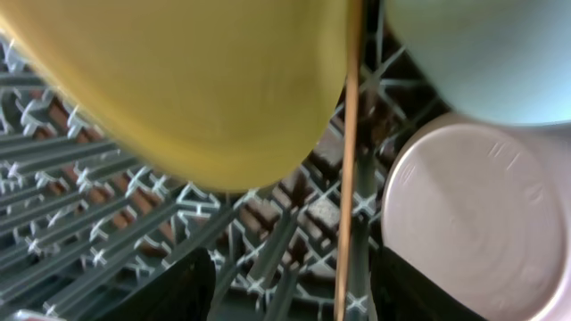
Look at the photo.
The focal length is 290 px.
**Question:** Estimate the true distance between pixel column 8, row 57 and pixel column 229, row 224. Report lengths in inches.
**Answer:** 9.5 in

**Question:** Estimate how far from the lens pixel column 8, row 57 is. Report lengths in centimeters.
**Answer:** 24.9 cm

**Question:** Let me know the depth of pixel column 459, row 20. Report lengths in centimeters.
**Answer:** 9.2 cm

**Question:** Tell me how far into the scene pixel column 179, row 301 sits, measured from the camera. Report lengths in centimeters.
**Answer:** 6.9 cm

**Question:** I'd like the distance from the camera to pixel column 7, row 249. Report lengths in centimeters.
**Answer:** 27.2 cm

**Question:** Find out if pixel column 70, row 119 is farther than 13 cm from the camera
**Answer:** yes

